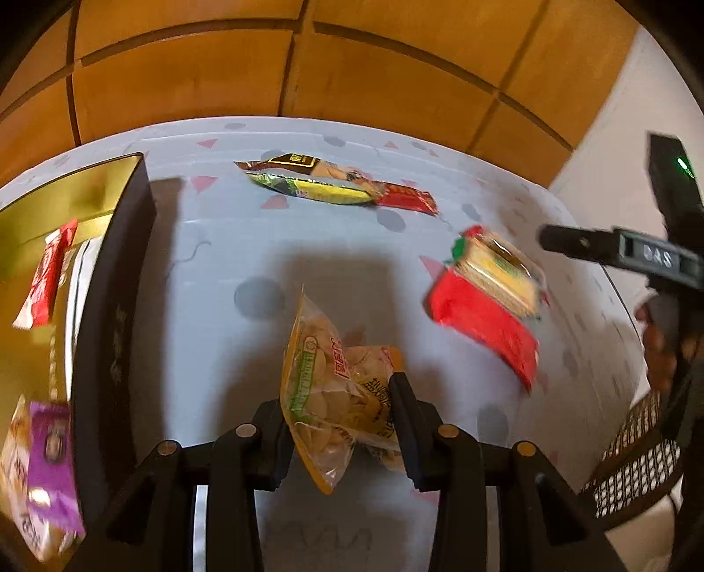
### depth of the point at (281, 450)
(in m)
0.071 m

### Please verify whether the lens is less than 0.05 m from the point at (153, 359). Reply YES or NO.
NO

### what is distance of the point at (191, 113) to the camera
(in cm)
28.1 cm

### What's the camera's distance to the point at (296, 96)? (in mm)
315 mm

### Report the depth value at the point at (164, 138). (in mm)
227 mm

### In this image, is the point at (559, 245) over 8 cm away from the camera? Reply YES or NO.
YES

